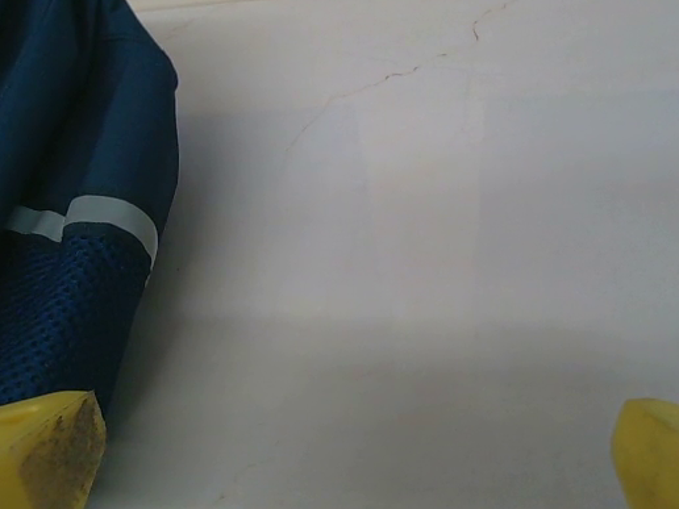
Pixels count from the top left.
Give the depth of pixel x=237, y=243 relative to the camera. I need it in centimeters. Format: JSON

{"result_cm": 23.3}

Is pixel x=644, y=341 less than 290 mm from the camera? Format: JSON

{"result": true}

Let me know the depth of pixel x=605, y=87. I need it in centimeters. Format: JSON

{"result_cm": 26.1}

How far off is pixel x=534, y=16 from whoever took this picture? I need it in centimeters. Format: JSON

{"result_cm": 31.6}

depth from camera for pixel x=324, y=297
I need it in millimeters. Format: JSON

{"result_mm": 207}

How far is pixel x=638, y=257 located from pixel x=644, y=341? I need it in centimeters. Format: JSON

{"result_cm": 3.7}

